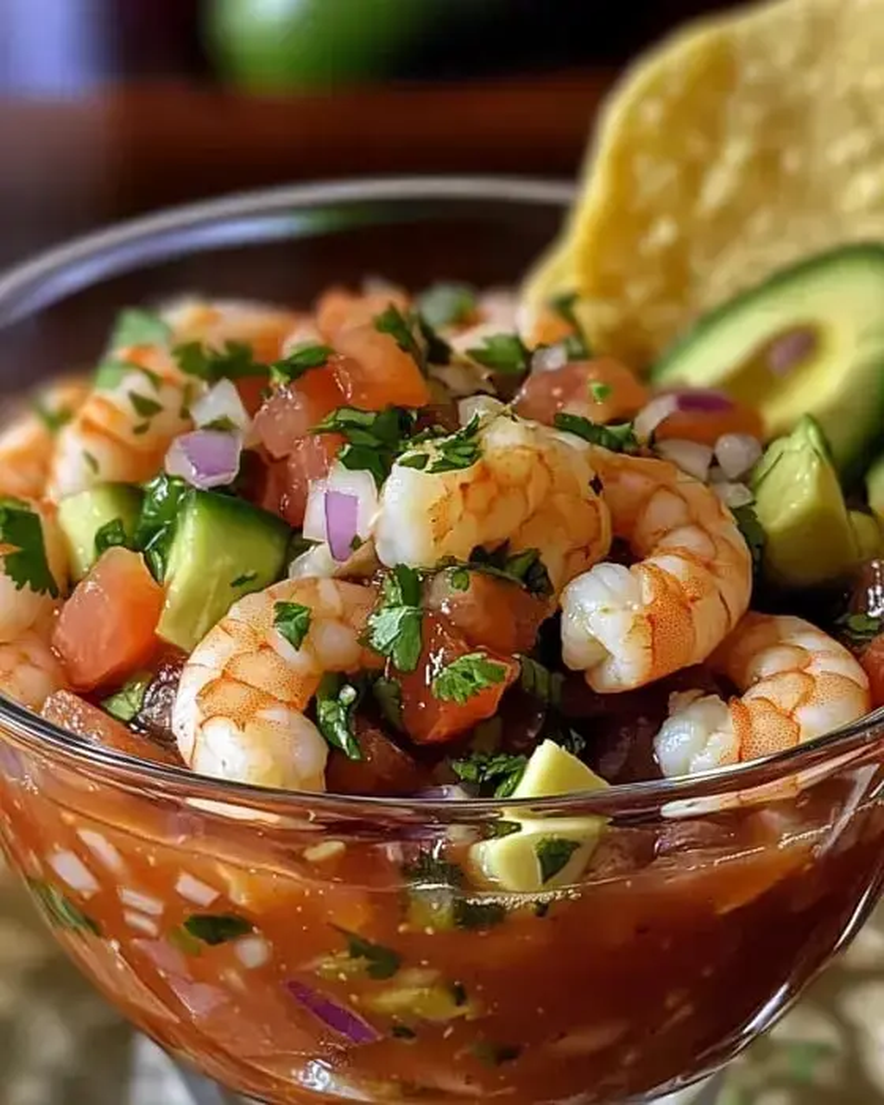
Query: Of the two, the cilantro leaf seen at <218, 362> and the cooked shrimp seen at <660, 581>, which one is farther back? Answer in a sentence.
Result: From the camera's viewpoint, the farther of the cilantro leaf seen at <218, 362> and the cooked shrimp seen at <660, 581> is the cilantro leaf.
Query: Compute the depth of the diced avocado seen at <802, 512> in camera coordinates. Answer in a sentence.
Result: From where the picture was taken, the diced avocado seen at <802, 512> is about 43.4 centimeters away.
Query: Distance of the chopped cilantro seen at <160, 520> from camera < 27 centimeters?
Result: nope
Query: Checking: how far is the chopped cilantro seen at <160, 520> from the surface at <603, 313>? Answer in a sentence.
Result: The surface at <603, 313> lies at a distance from the chopped cilantro seen at <160, 520> of about 17.6 centimeters.
